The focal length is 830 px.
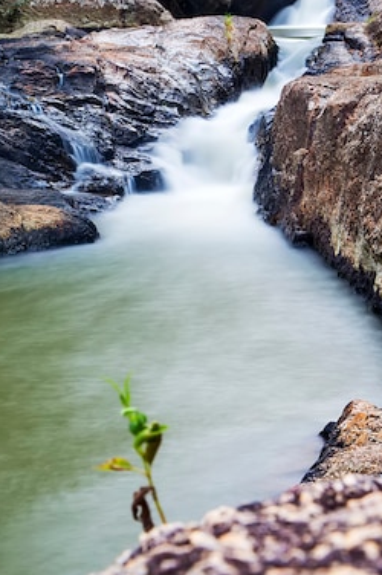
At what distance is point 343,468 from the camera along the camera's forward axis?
9.26 feet

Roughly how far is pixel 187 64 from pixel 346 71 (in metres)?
3.42

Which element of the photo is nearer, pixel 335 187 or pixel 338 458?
pixel 338 458

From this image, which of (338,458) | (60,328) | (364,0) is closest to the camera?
(338,458)

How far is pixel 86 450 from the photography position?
4.08 m

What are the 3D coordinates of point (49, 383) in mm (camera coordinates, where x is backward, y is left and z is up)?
(-5018, 837, -562)

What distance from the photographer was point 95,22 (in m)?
12.8

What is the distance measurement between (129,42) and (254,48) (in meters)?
2.13

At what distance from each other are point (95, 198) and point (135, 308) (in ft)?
10.7

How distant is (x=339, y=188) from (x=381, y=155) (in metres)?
0.95

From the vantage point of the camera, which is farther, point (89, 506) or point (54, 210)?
point (54, 210)

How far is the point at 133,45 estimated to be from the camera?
12100mm

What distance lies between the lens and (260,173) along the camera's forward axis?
31.0ft

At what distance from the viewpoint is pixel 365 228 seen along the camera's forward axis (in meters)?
5.81

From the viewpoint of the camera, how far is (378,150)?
226 inches

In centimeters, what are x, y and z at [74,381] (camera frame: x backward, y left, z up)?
(-503, 70, -56)

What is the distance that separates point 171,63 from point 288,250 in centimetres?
528

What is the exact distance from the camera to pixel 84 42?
38.7ft

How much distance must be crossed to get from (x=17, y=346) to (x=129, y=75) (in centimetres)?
644

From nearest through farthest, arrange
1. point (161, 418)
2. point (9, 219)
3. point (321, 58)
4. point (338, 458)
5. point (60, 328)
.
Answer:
point (338, 458) < point (161, 418) < point (60, 328) < point (9, 219) < point (321, 58)

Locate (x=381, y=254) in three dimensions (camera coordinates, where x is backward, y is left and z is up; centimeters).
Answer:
(-548, -127, 22)

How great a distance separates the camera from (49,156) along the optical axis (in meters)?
9.60

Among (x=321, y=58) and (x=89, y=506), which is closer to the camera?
(x=89, y=506)
